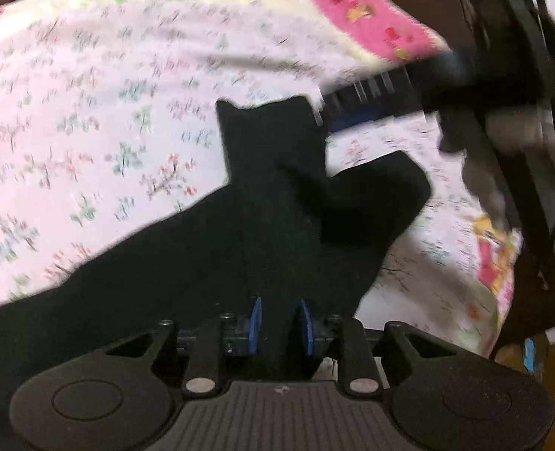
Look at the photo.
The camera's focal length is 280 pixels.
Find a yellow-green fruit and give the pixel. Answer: There isn't a yellow-green fruit in this view.
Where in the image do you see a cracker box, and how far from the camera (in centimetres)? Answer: The camera can't see the cracker box from here.
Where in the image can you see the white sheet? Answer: (93,136)
